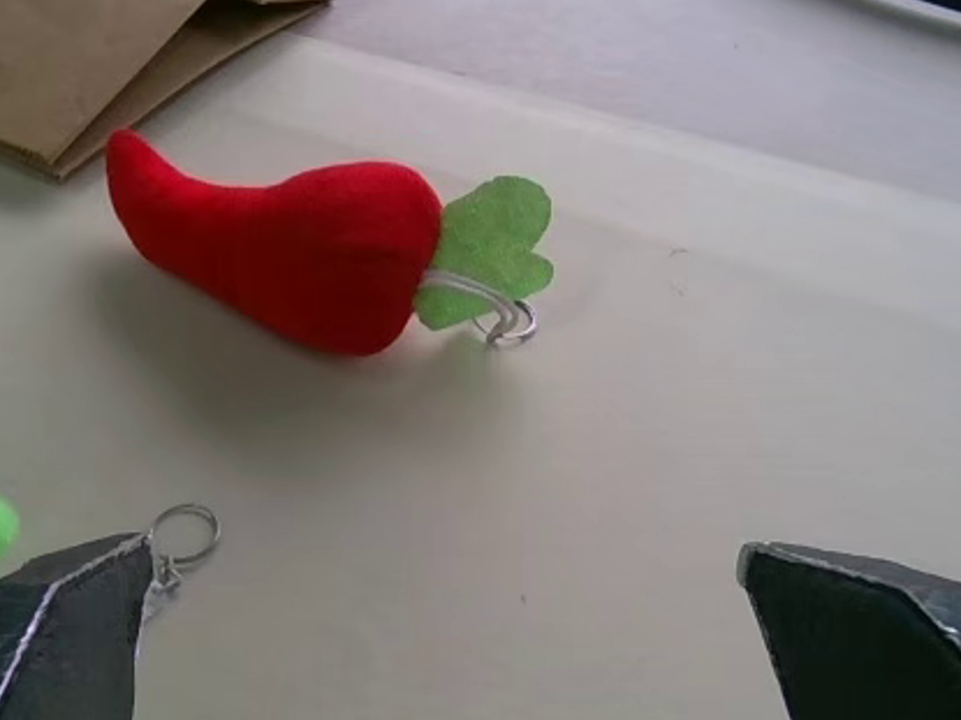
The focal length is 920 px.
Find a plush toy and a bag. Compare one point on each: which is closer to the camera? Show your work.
Plush toy: at (332, 253), depth ≈ 21.9 cm
Bag: at (28, 28), depth ≈ 31.4 cm
Depths: 21.9 < 31.4
Closer: plush toy
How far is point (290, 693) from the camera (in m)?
0.18
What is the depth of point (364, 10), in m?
0.35
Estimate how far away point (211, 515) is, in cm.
21.1
